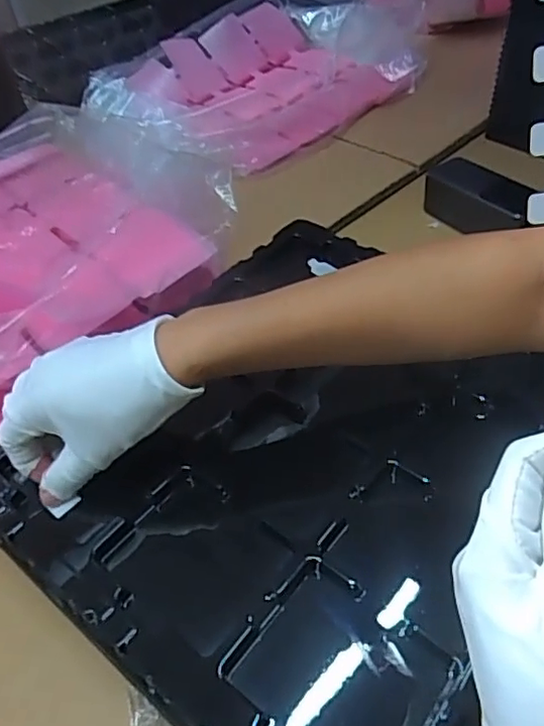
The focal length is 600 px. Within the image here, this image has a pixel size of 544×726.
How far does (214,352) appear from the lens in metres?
0.354

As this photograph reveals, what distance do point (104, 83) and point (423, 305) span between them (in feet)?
2.203

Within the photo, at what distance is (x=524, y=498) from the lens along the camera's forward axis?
0.210 metres

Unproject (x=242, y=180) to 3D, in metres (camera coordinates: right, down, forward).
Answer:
(-0.033, -0.223, 0.721)

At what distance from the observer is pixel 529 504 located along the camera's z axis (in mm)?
209

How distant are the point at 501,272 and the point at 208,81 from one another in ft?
2.281

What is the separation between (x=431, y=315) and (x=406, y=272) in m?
0.029

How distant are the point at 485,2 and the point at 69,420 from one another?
3.084ft

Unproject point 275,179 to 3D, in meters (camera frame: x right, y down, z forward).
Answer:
(0.006, -0.230, 0.739)

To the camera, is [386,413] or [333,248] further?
[333,248]

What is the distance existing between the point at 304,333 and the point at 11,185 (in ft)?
1.403

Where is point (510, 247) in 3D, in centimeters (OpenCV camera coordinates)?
(14.0, -6.8, 34.0)

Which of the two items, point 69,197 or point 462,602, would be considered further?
point 69,197

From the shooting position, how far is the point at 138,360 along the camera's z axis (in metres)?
0.355

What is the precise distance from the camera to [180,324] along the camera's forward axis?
0.375 m

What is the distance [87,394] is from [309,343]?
5.31 inches

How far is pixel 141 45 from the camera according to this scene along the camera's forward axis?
1.017 metres

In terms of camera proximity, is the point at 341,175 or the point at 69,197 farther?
the point at 341,175

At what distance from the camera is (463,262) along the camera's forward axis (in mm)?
343

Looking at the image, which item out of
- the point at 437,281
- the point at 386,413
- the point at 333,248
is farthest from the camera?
the point at 333,248

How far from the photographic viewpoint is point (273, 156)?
27.93 inches

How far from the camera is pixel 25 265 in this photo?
52.9cm

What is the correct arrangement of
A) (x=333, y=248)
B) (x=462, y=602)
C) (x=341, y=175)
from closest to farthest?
(x=462, y=602), (x=333, y=248), (x=341, y=175)
